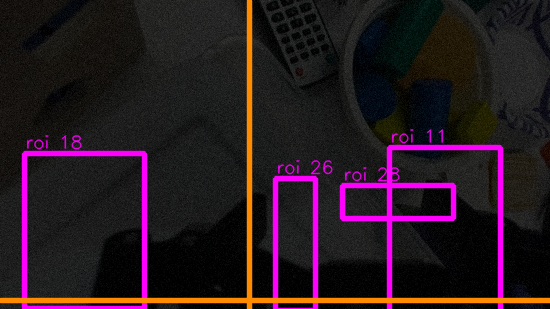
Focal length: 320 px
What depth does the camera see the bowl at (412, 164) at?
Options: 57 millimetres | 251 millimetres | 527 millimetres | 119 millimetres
251 millimetres
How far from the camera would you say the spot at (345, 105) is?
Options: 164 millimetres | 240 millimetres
240 millimetres
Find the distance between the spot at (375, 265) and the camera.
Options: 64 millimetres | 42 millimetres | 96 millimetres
96 millimetres
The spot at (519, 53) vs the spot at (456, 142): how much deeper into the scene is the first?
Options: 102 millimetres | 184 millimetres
102 millimetres
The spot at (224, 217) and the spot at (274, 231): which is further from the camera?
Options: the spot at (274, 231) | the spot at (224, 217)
the spot at (274, 231)
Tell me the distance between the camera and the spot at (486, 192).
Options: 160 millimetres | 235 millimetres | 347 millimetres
347 millimetres
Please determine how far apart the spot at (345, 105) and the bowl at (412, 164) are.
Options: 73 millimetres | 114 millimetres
73 millimetres
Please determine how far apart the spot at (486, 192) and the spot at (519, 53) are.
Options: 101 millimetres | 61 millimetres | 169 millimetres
169 millimetres
